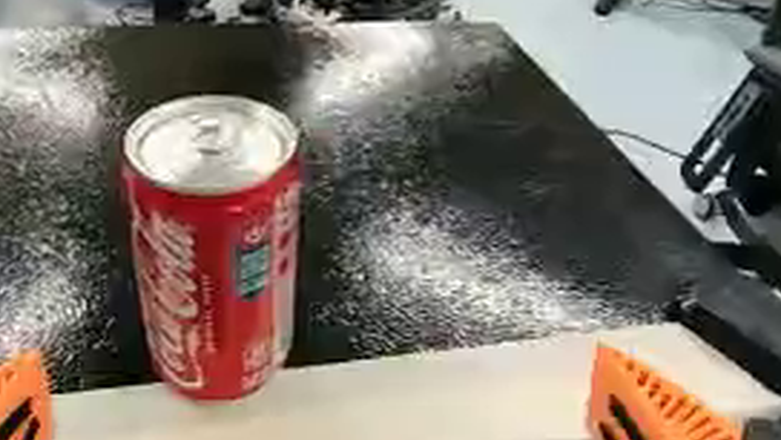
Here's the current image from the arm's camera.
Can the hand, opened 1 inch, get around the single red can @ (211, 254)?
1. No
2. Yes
1. No
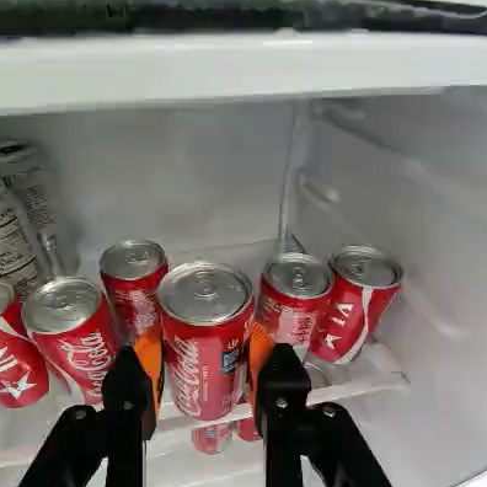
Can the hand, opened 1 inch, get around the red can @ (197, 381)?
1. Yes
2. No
2. No
